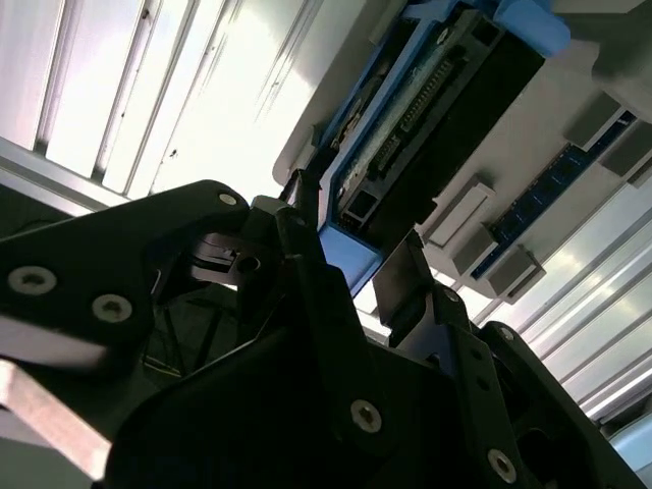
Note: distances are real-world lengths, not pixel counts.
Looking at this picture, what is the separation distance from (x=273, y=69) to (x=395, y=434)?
9.14 inches

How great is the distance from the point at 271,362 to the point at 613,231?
1.055 feet

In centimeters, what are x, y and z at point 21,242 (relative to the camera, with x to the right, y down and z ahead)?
(-5.0, 0.0, 6.6)

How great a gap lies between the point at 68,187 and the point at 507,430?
315 mm

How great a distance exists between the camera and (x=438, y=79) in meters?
0.106

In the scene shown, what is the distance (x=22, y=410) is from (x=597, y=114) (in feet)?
0.965

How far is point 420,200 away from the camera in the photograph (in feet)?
0.377

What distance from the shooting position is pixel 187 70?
24.8 cm

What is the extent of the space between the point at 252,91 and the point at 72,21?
0.109m

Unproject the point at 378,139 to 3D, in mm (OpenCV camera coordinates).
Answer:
(16, -31, 122)

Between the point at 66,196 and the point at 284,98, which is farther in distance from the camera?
the point at 66,196

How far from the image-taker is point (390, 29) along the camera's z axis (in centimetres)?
21.1

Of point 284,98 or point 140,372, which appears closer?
point 140,372

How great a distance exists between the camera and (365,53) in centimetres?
23.6

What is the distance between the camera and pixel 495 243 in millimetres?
271

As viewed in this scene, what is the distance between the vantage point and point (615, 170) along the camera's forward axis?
251 millimetres

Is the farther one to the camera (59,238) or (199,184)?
(199,184)

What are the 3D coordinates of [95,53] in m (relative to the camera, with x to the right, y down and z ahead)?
(-0.139, -0.115, 0.243)

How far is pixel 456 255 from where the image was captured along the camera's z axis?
30.0 centimetres

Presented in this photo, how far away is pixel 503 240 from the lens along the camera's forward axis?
27.3 centimetres

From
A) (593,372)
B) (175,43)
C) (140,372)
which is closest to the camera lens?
(140,372)

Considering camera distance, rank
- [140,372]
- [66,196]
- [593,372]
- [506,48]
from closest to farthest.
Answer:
[140,372] < [506,48] < [66,196] < [593,372]

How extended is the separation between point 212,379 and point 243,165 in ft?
0.748
